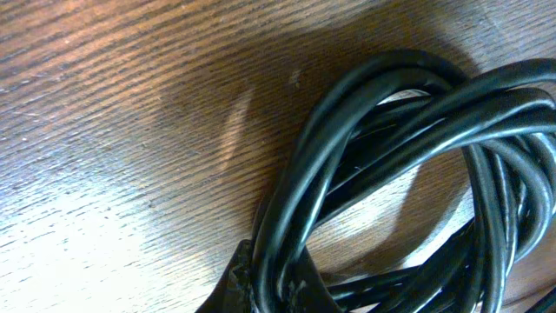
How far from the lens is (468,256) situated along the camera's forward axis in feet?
0.358

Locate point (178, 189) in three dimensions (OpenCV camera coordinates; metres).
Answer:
(-0.031, 0.010, 0.087)

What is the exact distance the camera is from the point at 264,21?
0.069m

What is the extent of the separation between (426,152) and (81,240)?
104 mm

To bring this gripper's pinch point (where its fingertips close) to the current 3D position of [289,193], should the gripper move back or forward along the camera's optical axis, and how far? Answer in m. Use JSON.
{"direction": "back", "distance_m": 0.024}

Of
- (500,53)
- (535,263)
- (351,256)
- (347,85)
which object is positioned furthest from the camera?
(535,263)

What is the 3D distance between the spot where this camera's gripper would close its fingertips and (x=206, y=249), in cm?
2.6

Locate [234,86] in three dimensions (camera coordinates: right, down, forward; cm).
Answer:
(-1.2, -1.9, 7.5)

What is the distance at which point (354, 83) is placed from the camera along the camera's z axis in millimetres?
70

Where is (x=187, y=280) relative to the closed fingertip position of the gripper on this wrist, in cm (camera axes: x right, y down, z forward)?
(-3.4, 1.3, 1.2)

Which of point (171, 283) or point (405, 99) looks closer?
point (405, 99)

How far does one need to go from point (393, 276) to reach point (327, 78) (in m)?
0.098

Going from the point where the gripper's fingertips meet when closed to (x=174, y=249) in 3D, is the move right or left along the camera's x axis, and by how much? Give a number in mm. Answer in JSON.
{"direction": "left", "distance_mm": 35}

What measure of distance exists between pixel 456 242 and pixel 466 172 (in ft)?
0.094

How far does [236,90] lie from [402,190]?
7.5 centimetres

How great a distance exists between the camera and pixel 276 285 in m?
0.079

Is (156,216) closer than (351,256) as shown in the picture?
Yes

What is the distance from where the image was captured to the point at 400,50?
0.074m

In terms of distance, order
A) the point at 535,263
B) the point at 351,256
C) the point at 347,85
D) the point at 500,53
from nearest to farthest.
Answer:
the point at 347,85 < the point at 500,53 < the point at 351,256 < the point at 535,263

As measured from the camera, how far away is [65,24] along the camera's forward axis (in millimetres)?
60

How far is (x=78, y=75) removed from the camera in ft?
0.214

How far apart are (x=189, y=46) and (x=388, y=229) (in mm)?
104

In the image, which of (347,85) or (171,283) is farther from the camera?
(171,283)

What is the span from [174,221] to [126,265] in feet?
0.082

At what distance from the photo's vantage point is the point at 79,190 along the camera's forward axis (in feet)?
0.260

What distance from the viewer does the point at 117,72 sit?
6.7 cm

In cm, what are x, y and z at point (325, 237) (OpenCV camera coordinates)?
(1.9, 3.2, 11.3)
